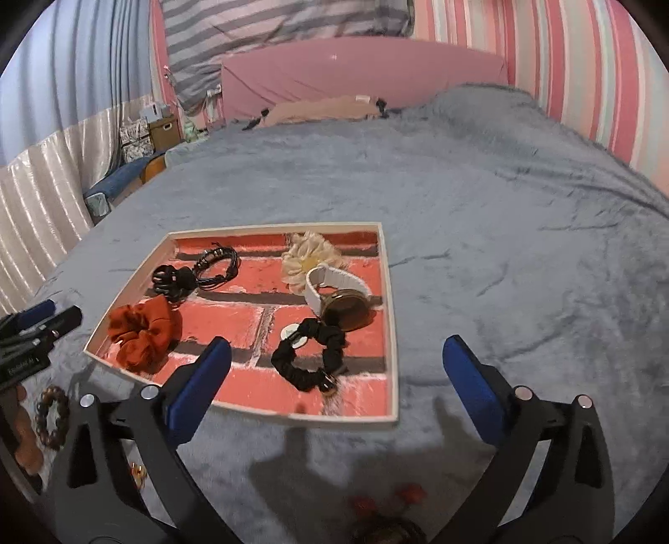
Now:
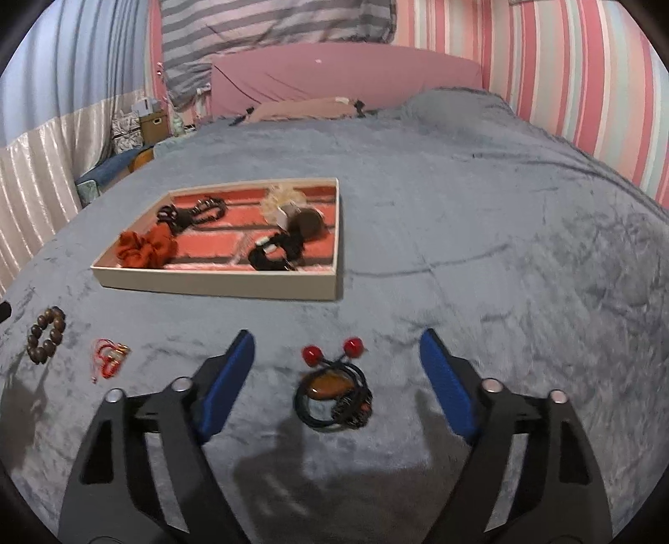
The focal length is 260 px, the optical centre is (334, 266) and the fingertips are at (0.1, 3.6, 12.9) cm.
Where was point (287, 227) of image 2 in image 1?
[322, 313]
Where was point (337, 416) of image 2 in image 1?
out of view
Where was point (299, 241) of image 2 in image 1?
[339, 339]
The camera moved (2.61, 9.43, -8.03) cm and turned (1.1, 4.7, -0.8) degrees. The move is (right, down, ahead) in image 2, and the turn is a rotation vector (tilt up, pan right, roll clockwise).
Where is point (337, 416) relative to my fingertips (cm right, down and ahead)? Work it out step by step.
Match in image 1: out of view, so can't triangulate
Depth by eye ≈ 15.1 cm
Right of the camera ≈ 0.2 cm
Down from the camera ≈ 10.0 cm
Offset = (right, down, depth) − fingertips = (0.2, 10.0, 15.1) − (0.1, 3.6, 12.9) = (0.1, 6.4, 2.2) cm
If I closed now, would that point be between the fingertips? no
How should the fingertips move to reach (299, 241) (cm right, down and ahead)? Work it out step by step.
Match in image 1: (339, 339)
Lens distortion: small
Without the rotation = (339, 339) rotated by (-1.1, -4.7, 0.8) degrees = (317, 344)
Disparity in y = 344 − 241 = 103 px
Pixels from centre = 344 − 266 = 78 px
Depth = (focal length × move down − pixels from centre × move ahead) ÷ disparity = (260 × 9.43 − 78 × (-8.03)) ÷ 103 = (2451.8 − (-626.34)) ÷ 103 = 3078.14 ÷ 103 = 29.9 cm
Right of the camera = (x − centre x) × depth ÷ focal length = (299 − 334) × 29.9 ÷ 260 = -4.0 cm
Down from the camera = (y − centre y) × depth ÷ focal length = (241 − 266) × 29.9 ÷ 260 = -2.9 cm
Offset = (right, down, depth) − fingertips = (-4.0, -2.9, 29.9) − (0.1, 3.6, 12.9) = (-4.1, -6.5, 17.0) cm
If I closed now, would that point be between the fingertips? no
